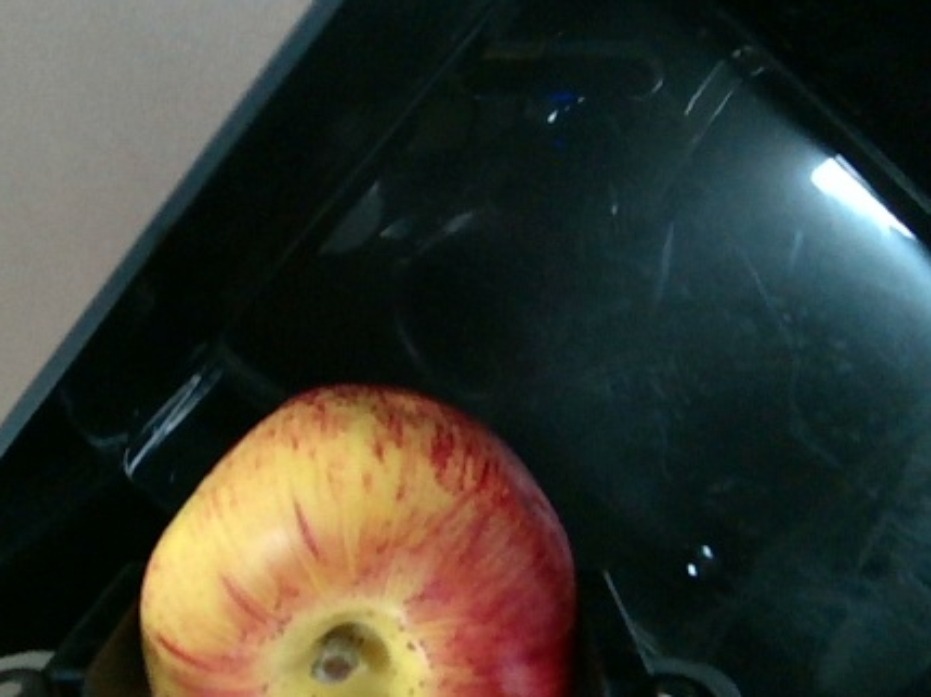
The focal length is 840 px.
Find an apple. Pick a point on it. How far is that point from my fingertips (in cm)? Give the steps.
Where the fingertips would meet: pixel (365, 636), depth ≈ 16.4 cm
Apple: pixel (360, 585), depth ≈ 12.5 cm
Forward = object depth - fingertip depth = 12.5 - 16.4 = -3.9 cm
Right of the fingertips ≈ 0.2 cm
Down from the fingertips ≈ -2.2 cm
Distance = √(forward² + right² + down²) = √((-3.9)² + 0.2² + (-2.2)²) = 4.5 cm
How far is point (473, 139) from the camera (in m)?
0.22
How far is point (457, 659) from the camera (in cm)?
12.8
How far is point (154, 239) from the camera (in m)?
0.14
